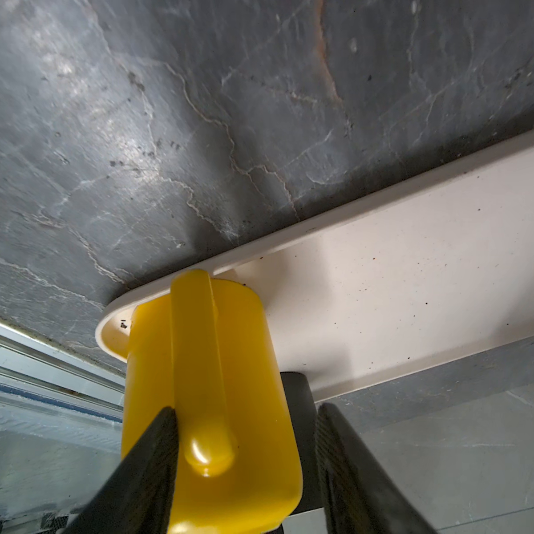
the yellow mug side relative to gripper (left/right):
Left.
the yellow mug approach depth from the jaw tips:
12 millimetres.
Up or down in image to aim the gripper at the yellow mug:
Up.
